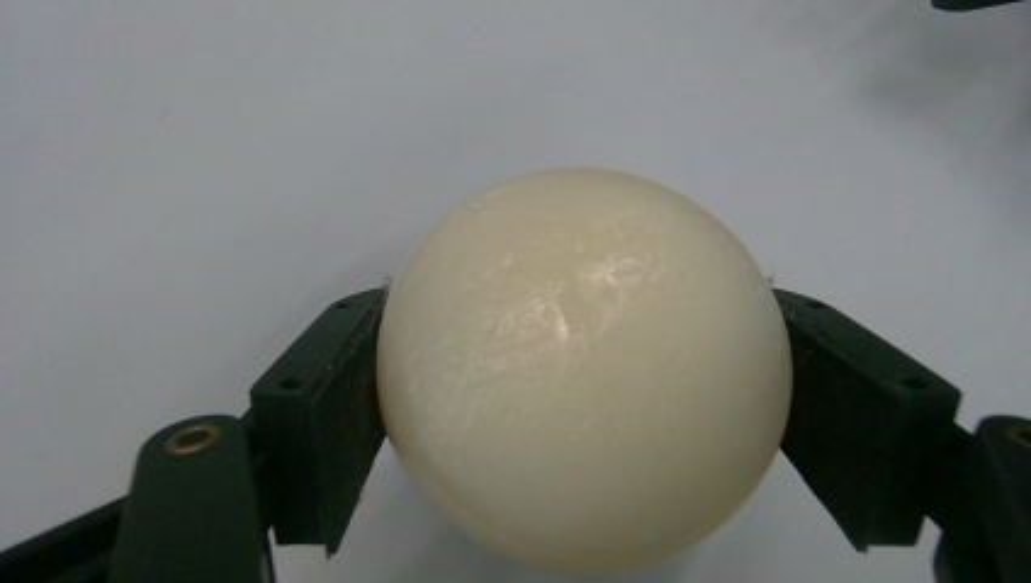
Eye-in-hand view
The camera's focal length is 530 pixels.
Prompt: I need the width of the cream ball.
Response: Just about 6.0 cm.

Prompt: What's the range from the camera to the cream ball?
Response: Roughly 6.9 cm.

